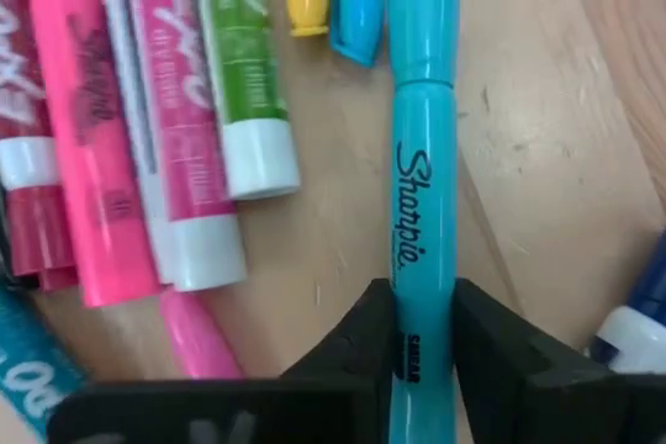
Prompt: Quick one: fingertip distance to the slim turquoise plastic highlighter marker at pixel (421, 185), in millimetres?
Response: 34 millimetres

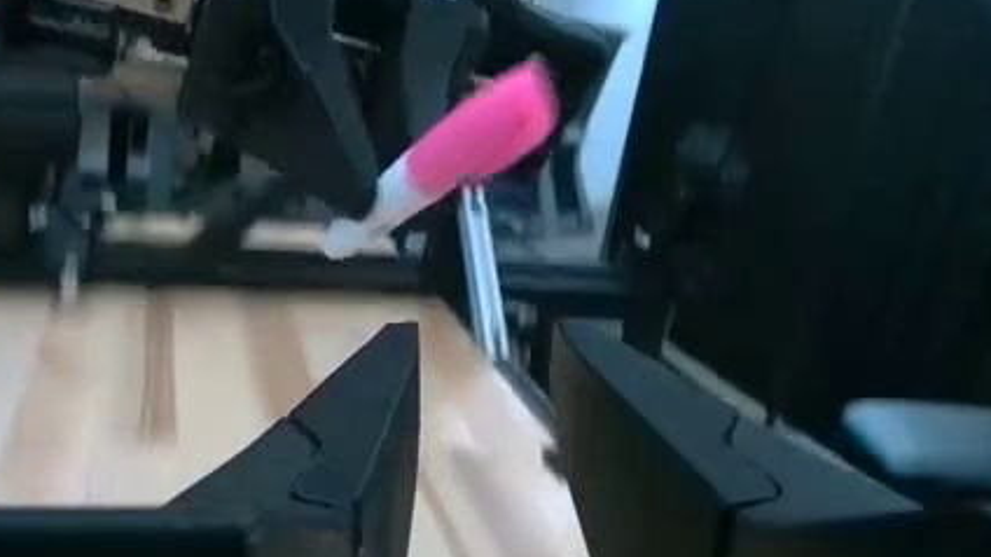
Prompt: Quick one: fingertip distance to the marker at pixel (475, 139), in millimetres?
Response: 53 millimetres

